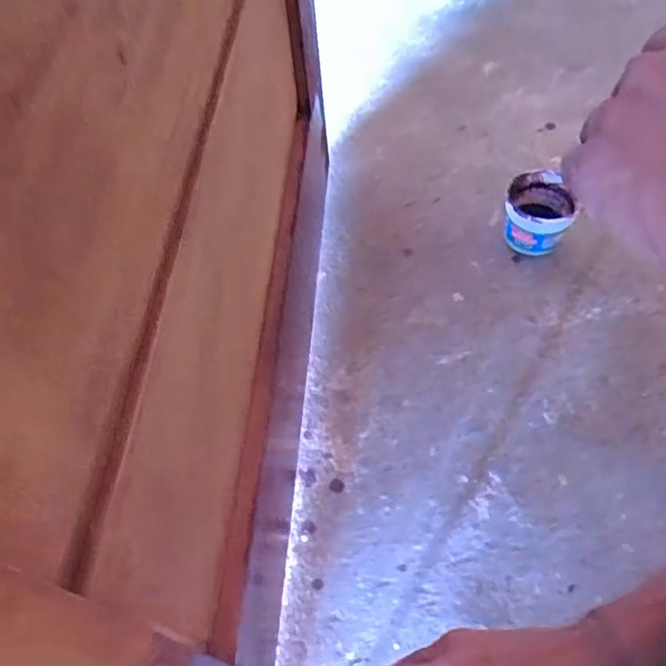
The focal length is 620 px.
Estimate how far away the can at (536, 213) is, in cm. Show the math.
Opposite edges: (541, 169), (541, 255)
Actual size: about 11.3 cm
Size in pixels = 255 - 169 = 86 px
Distance = focal length * actual size / size in pixels = 620 * 11.3 / 86 = 81.5 cm
